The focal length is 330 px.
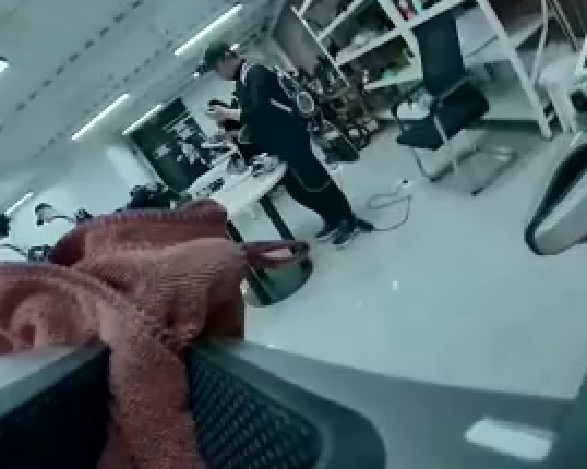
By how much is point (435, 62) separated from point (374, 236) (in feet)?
3.91

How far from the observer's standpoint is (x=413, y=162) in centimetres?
299.9

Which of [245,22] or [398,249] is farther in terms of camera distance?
[245,22]

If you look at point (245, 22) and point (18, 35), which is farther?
point (245, 22)

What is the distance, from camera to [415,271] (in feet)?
6.10

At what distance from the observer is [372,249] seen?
89.12 inches

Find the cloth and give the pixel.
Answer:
[149,380]

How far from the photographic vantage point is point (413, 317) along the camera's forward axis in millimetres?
1606

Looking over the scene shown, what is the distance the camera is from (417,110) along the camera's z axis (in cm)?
343.7

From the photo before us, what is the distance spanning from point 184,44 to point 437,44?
127.17 inches

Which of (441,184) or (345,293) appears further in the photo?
(441,184)

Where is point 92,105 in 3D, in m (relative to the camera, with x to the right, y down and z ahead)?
(-2.555, -1.711, 3.553)

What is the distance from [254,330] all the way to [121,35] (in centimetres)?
328.2

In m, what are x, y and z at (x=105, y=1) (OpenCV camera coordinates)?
(-1.604, -2.257, 2.281)

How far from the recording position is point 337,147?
2.37 m

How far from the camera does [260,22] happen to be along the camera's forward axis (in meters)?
4.32

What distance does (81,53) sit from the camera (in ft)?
9.22

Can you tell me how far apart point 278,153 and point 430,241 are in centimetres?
104.9
